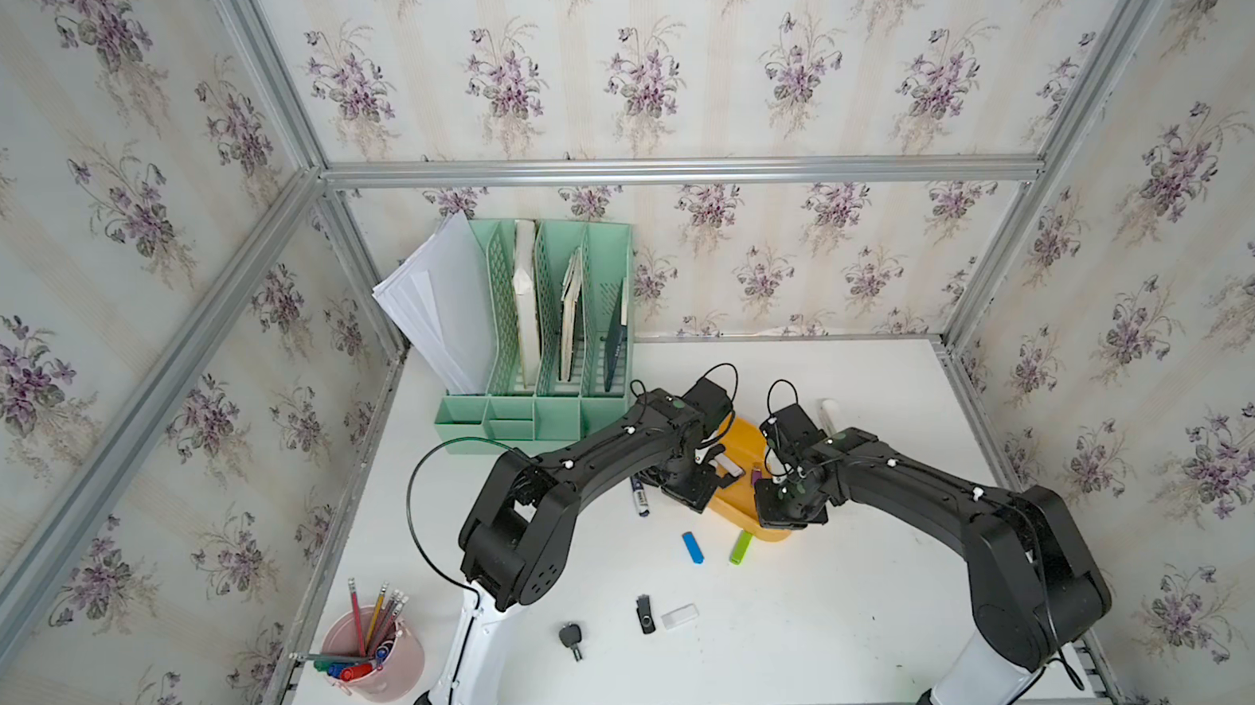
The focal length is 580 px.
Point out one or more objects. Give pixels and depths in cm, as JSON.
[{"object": "blue usb drive", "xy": [689, 538], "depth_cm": 94.5}, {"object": "black silver swivel usb drive", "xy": [643, 605], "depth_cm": 87.3}, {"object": "white translucent usb drive", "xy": [682, 613], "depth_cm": 86.7}, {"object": "black round key usb", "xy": [569, 636], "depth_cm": 81.5}, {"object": "white book in organizer", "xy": [529, 366], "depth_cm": 107.5}, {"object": "white slim usb drive", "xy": [727, 603], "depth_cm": 88.2}]
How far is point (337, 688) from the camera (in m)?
0.72
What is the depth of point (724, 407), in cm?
80.3
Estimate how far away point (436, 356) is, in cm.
99.1
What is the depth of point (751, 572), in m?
0.92
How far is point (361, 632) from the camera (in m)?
0.77
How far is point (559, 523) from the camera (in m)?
0.52
